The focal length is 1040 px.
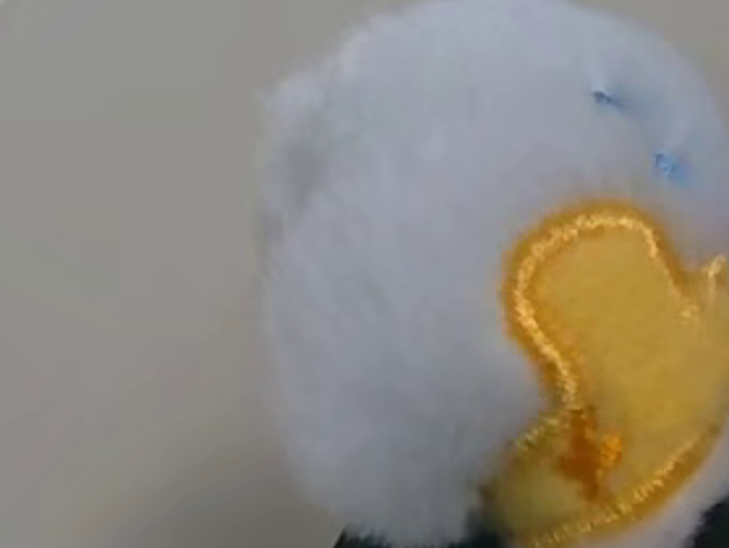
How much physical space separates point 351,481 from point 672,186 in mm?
31

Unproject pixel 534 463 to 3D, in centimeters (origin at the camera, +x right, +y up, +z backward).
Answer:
(1.1, -1.2, -6.4)

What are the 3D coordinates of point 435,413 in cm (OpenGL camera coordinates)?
(0.5, -0.9, -6.4)

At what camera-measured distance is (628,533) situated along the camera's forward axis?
63mm

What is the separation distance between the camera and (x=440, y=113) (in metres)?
0.069

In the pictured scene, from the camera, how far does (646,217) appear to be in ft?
0.224

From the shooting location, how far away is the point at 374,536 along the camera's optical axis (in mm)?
67

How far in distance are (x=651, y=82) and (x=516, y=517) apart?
0.113ft

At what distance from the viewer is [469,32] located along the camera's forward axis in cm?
7.5

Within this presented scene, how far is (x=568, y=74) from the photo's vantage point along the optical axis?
0.073 metres

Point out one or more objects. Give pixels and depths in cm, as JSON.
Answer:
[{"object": "white-yellow charm", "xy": [508, 270], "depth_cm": 6.4}]

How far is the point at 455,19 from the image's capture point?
76mm

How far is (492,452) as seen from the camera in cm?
6.4
